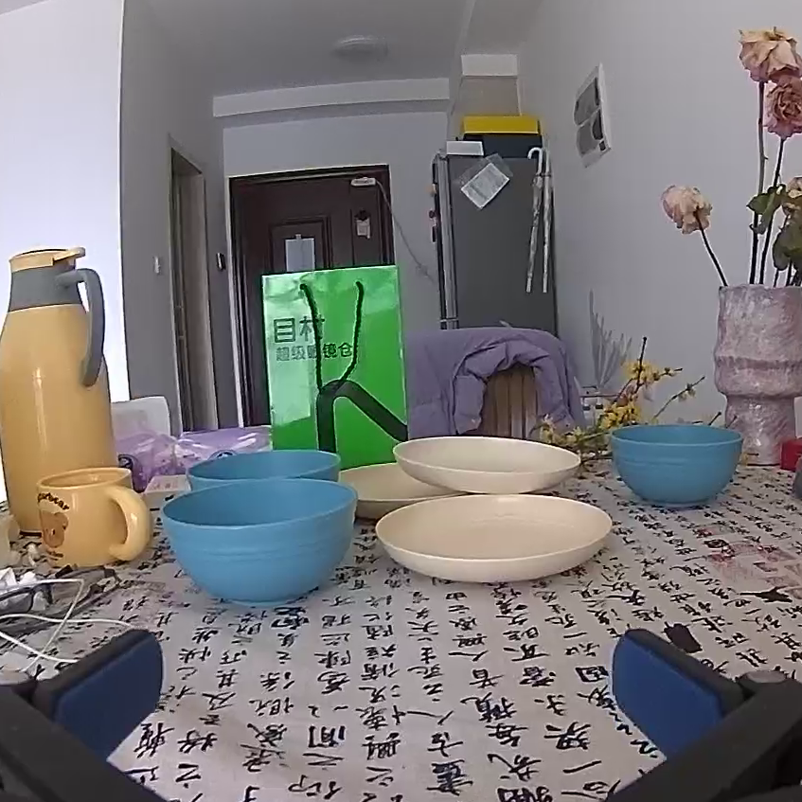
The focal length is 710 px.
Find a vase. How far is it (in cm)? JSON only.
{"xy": [763, 336], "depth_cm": 81.6}
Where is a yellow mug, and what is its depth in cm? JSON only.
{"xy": [95, 520], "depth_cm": 59.0}
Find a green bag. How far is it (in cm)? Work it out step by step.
Pixel: (331, 324)
Edges: (267, 373), (404, 363)
Size in the image = sqrt((404 - 267)^2 + (373 - 363)^2) = 137 px
Actual size ≈ 16.9 cm
Depth = focal length * actual size / size in the image = 710 * 16.9 / 137 = 87.6 cm
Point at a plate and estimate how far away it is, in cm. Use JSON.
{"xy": [484, 538], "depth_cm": 62.9}
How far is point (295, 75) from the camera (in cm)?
413.6
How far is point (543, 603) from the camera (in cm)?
47.6
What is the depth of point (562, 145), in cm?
289.4
